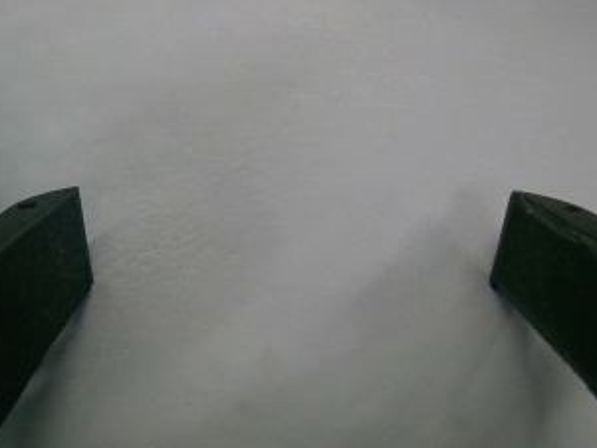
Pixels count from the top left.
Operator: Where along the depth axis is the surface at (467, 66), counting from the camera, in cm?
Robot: 13.1 cm from the camera.
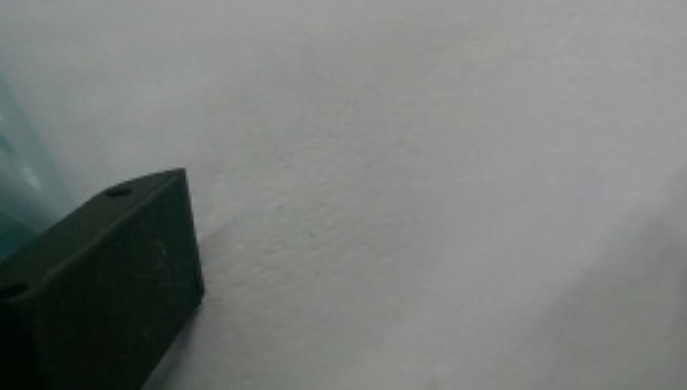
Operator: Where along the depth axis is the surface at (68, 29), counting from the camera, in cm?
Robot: 13.2 cm from the camera.
